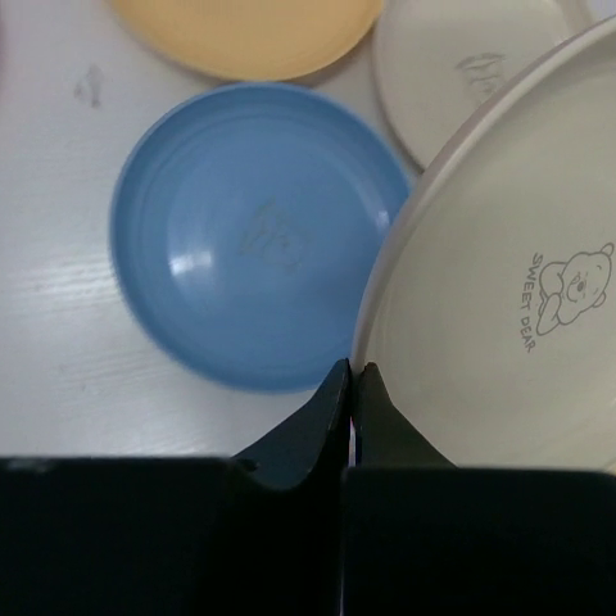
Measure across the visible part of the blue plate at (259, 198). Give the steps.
Real size ≈ 19.3 cm
Edges: (195, 369), (300, 89)
Apparent size = √((300 - 195)² + (369 - 89)²) = 299 px
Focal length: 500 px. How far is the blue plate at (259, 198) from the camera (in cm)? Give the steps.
Distance = focal length · real size / apparent size = 500 · 19.3 / 299 = 32.3 cm
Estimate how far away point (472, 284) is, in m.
0.163
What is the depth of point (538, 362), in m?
0.202
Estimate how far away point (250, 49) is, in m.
0.332
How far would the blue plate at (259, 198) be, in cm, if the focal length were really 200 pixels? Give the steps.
Distance = focal length · real size / apparent size = 200 · 19.3 / 299 = 12.9 cm
